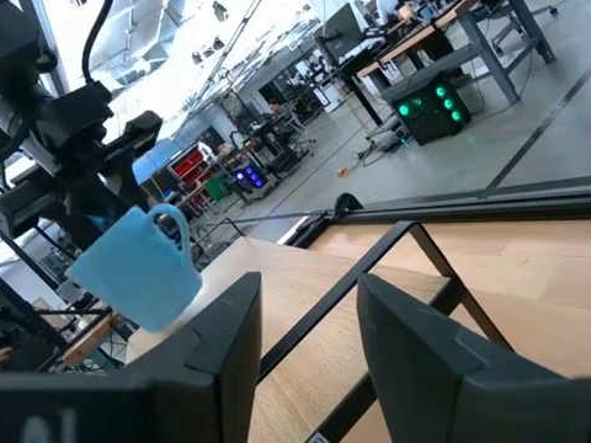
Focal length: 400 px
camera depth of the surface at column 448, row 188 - 111.3 inches
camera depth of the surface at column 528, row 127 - 110.7 inches
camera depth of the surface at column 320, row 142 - 190.5 inches
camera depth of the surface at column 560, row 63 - 132.6 inches
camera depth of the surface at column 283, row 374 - 7.9 inches
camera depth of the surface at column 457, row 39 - 124.2 inches
